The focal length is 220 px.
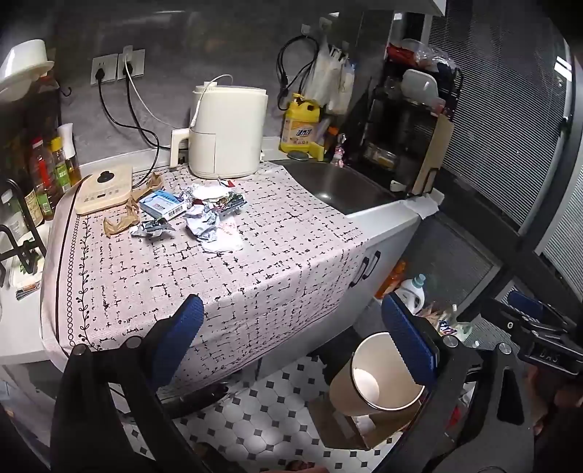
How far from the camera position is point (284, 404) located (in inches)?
34.75

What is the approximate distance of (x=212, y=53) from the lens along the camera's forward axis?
512mm

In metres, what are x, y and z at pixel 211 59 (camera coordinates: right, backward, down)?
(-0.256, -0.524, -0.555)

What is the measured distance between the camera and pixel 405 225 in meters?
0.619

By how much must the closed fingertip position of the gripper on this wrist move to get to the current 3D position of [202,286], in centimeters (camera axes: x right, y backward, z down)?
(-13.4, -18.6, 4.8)

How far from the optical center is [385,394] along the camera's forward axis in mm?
556

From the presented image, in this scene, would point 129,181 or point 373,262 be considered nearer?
point 129,181

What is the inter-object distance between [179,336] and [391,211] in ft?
2.177

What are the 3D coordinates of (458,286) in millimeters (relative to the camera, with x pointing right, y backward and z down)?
(761, -795, 244)

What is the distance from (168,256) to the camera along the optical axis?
348 mm

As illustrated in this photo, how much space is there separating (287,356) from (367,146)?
91.4 centimetres

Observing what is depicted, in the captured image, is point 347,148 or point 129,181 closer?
point 129,181

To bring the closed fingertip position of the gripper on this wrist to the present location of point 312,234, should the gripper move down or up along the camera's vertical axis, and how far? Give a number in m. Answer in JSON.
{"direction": "up", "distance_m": 0.031}

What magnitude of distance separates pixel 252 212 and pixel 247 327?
0.248 meters

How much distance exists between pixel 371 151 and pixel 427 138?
234mm

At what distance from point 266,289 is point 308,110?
730 mm

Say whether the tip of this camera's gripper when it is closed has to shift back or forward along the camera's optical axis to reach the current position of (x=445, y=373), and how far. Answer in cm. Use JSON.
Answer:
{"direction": "back", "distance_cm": 7.7}

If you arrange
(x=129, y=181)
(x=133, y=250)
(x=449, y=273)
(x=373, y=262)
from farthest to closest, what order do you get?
1. (x=449, y=273)
2. (x=373, y=262)
3. (x=129, y=181)
4. (x=133, y=250)

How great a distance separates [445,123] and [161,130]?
94.2 cm

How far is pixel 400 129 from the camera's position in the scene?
2.461 feet

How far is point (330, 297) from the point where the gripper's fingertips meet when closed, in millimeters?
463

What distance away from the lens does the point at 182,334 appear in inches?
3.48

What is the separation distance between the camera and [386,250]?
69.1 cm

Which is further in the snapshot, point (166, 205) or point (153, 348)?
point (166, 205)

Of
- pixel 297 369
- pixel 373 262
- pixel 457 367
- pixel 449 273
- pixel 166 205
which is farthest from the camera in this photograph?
pixel 297 369

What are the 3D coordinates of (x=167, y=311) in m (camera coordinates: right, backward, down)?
(-0.174, -0.268, 0.111)

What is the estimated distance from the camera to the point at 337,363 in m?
1.088
